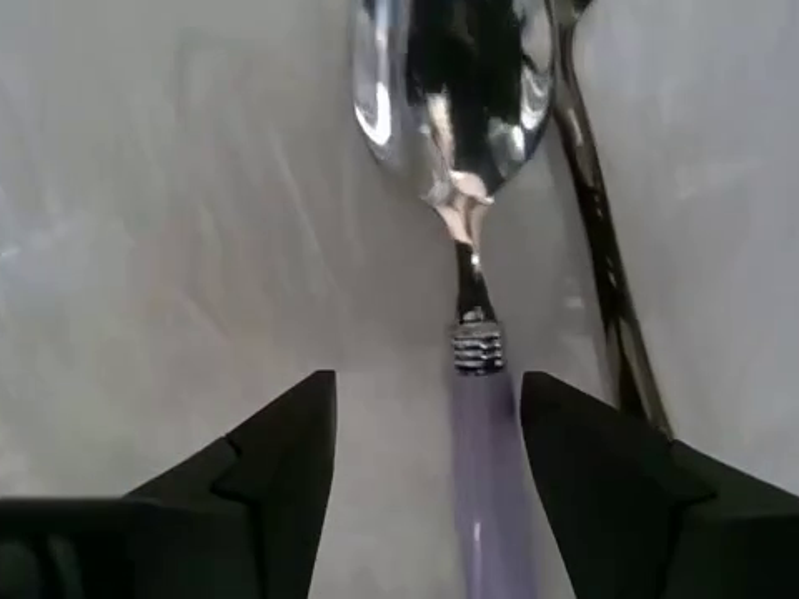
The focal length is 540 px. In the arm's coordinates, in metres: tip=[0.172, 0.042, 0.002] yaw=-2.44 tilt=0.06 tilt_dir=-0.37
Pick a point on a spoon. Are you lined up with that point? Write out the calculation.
Spoon: pixel (450, 55)
Spot straight below the gripper: (430, 376)
Gap right in the picture ≈ 0.002 m
Gap up in the picture ≈ 0.064 m
Picture right, in the arm's axes = (cos(yaw), sin(yaw)) = (cos(-2.44), sin(-2.44)) = (-0.764, -0.645)
Picture up, in the arm's axes = (-sin(yaw), cos(yaw)) = (0.645, -0.764)
Move = gap right × picture right + gap up × picture up = 0.002 × (-0.764, -0.645) + 0.064 × (0.645, -0.764) = (0.040, -0.050) m
New position = tip + move = (0.172, 0.042) + (0.040, -0.050) = (0.212, -0.008) m
Distance to move = √(0.040² + (-0.050)²) = 0.064 m
Lined up (within 0.02 m)? 0.064 ≥ 0.02, so no
